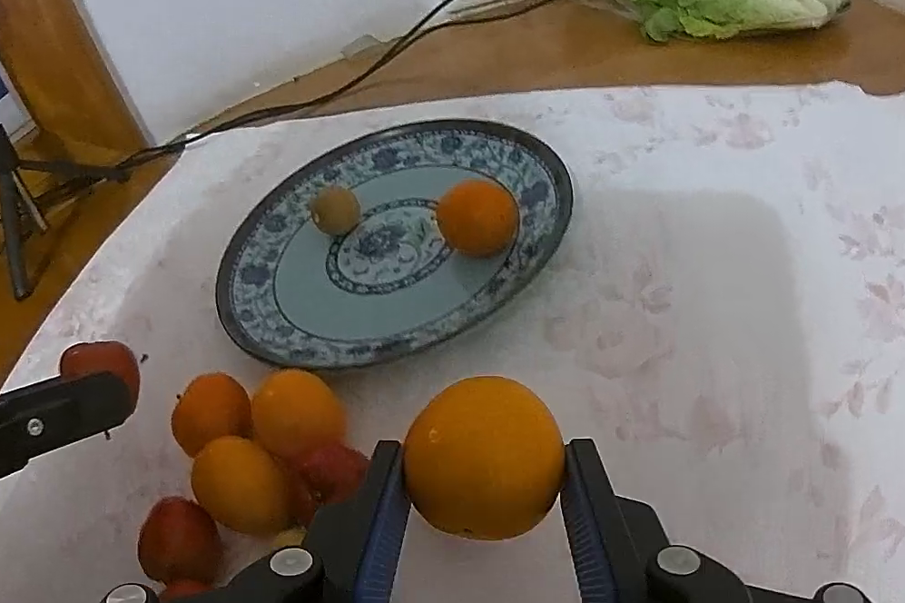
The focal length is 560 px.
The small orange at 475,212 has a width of 3.5 cm.
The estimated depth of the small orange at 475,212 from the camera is 22.9 cm.
